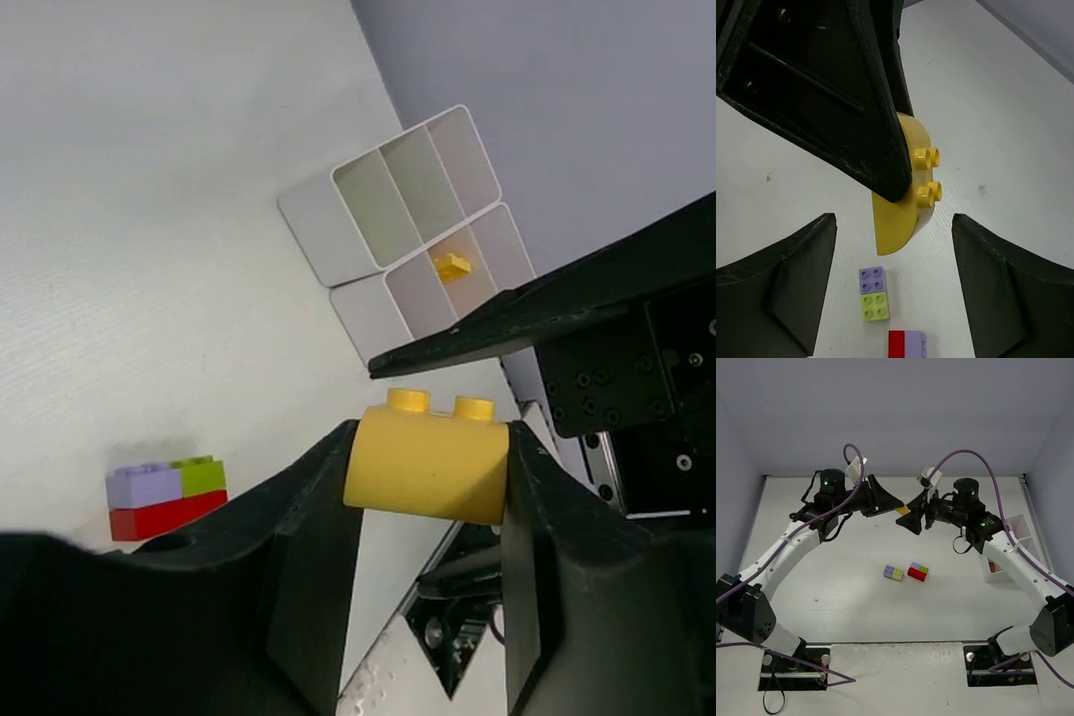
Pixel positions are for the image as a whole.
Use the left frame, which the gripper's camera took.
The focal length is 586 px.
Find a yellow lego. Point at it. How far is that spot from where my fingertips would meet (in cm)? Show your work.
Where the fingertips would meet: pixel (426, 433), depth ≈ 14.9 cm
Yellow lego: pixel (423, 461), depth ≈ 11.9 cm
Ahead = object depth - fingertip depth = 11.9 - 14.9 = -3.0 cm
Right of the fingertips ≈ 0.1 cm
Down from the fingertips ≈ 0.2 cm
Straight-line distance = sqrt(ahead^2 + right^2 + down^2) = sqrt((-3.0)^2 + 0.1^2 + 0.2^2) = 3.0 cm
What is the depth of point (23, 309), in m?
0.34
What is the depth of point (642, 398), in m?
0.19
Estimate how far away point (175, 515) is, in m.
0.36
